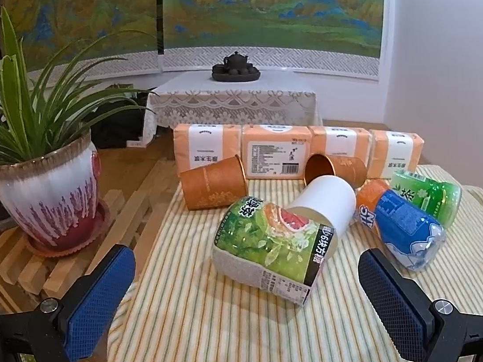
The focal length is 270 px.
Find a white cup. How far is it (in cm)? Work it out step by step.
Position in the image: (328, 201)
Edge pixels: (306, 186), (349, 223)
Apparent size = √((349 − 306)² + (223 − 186)²) = 57 px
True size ≈ 6.6 cm
Distance = focal length × true size / apparent size = 270 × 6.6 / 57 = 31.3 cm
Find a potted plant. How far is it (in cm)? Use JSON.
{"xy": [43, 158], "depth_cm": 23.6}
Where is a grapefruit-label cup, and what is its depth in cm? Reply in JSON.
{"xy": [271, 249], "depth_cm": 22.1}
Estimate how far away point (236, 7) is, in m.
1.532
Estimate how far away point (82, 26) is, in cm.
151.4
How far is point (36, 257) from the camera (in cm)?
29.3
